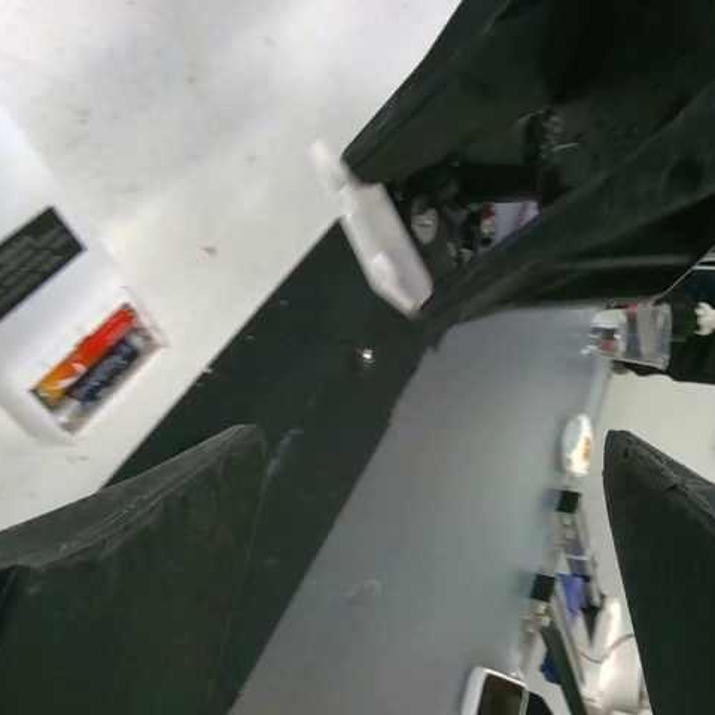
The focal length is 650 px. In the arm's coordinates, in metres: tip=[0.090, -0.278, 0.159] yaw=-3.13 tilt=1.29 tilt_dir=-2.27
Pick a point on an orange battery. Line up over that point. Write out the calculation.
Orange battery: at (93, 349)
Spot straight below the gripper: (55, 403)
Gap right in the picture ≈ 0.013 m
Gap up in the picture ≈ 0.017 m
Picture right, in the arm's axes = (cos(yaw), sin(yaw)) = (cos(-3.13), sin(-3.13)) = (-1.000, -0.012)
Picture up, in the arm's axes = (-sin(yaw), cos(yaw)) = (0.012, -1.000)
Move = gap right · picture right + gap up · picture up = 0.013 · (-1.000, -0.012) + 0.017 · (0.012, -1.000) = (-0.013, -0.017) m
Target = tip + move = (0.090, -0.278) + (-0.013, -0.017) = (0.077, -0.295) m
Length of the move = √((-0.013)² + (-0.017)²) = 0.021 m
Lined up before the move (within 0.02 m)? 0.021 ≥ 0.02, so no
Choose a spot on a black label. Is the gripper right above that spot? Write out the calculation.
Black label: at (39, 249)
Spot straight below the gripper: (55, 403)
Gap right in the picture ≈ -0.006 m
Gap up in the picture ≈ 0.048 m
Picture right, in the arm's axes = (cos(yaw), sin(yaw)) = (cos(-3.13), sin(-3.13)) = (-1.000, -0.012)
Picture up, in the arm's axes = (-sin(yaw), cos(yaw)) = (0.012, -1.000)
Move = gap right · picture right + gap up · picture up = -0.006 · (-1.000, -0.012) + 0.048 · (0.012, -1.000) = (0.007, -0.048) m
Target = tip + move = (0.090, -0.278) + (0.007, -0.048) = (0.097, -0.326) m
Length of the move = √(0.007² + (-0.048)²) = 0.049 m
Lined up (within 0.02 m)? 0.049 ≥ 0.02, so no
